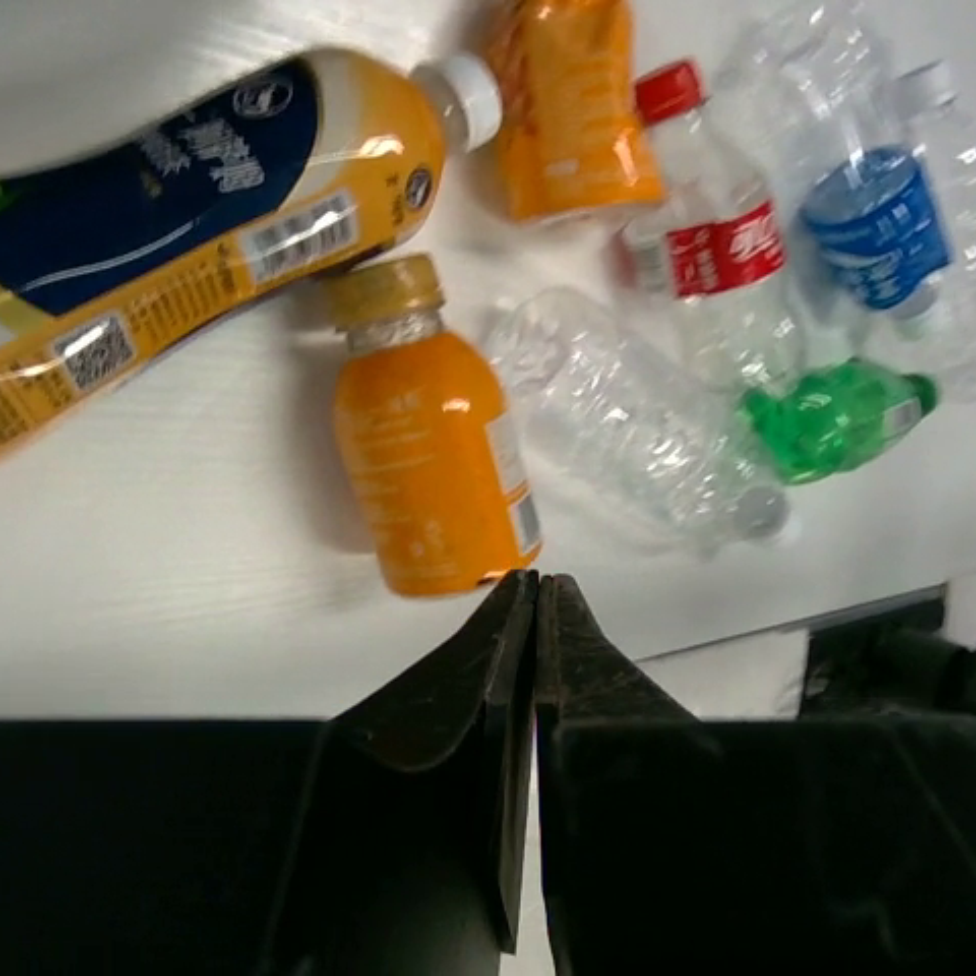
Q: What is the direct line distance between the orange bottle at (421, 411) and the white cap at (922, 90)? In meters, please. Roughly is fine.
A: The white cap at (922, 90) lies at a distance from the orange bottle at (421, 411) of about 0.39 m.
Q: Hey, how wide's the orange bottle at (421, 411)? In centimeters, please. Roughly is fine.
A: The orange bottle at (421, 411) is roughly 6 cm across.
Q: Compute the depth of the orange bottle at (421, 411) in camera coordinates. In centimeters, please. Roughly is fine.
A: The orange bottle at (421, 411) sits 27 cm from the camera.
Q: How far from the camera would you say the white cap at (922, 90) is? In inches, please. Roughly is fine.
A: The white cap at (922, 90) is at a depth of 18 in.
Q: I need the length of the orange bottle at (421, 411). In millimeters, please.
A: The longest side of the orange bottle at (421, 411) is approximately 114 mm.
